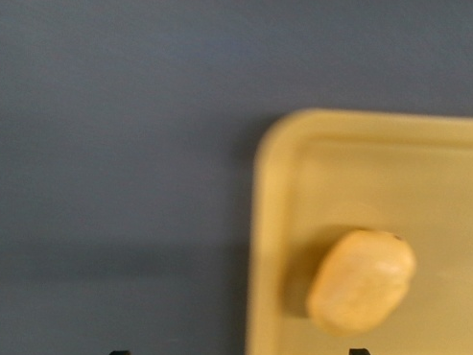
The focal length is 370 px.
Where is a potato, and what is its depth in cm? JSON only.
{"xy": [361, 282], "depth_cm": 26.0}
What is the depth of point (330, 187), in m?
0.269
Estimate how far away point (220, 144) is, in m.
0.256
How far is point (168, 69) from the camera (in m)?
0.234
